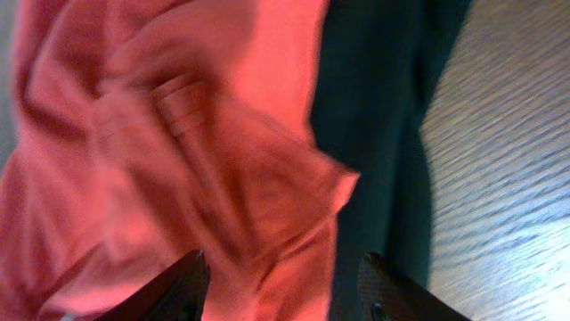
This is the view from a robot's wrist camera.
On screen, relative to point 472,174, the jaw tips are lower.
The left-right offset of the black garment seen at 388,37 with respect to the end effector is 0.048 m to the right.
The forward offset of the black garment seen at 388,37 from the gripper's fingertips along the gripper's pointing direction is 0.070 m.
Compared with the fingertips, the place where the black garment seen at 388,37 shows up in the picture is higher.
